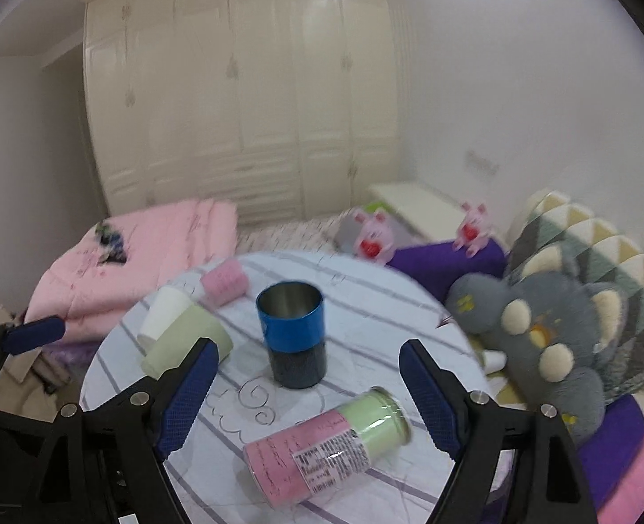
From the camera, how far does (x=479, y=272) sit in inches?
30.11

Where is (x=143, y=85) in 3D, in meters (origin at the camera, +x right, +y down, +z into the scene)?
(-1.226, -1.266, 1.327)

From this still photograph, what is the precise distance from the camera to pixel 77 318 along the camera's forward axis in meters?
0.69

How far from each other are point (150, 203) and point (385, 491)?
2203mm

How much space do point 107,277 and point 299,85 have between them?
5.437 ft

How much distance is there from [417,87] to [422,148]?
436 mm

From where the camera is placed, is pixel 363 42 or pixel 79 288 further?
pixel 363 42

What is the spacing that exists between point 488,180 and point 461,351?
115.7cm

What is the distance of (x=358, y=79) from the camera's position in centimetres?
165.9

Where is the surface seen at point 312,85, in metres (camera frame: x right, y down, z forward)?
(-0.050, -1.232, 1.635)

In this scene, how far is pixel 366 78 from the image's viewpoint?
166.5 centimetres

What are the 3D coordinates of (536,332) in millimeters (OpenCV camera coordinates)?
(544, 168, 516)

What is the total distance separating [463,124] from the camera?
1198 millimetres

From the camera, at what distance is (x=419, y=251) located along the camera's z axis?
785mm

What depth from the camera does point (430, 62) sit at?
1264 mm

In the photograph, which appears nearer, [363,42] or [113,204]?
[363,42]

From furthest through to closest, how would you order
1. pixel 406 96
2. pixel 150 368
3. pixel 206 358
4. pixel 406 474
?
pixel 406 96 → pixel 150 368 → pixel 406 474 → pixel 206 358

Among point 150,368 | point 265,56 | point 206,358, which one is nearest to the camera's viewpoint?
point 206,358

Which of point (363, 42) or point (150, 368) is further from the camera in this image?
point (363, 42)

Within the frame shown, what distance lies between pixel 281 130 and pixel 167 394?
1960mm

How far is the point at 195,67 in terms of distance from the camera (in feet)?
4.53

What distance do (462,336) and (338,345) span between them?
175 mm

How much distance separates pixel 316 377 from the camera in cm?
28.0
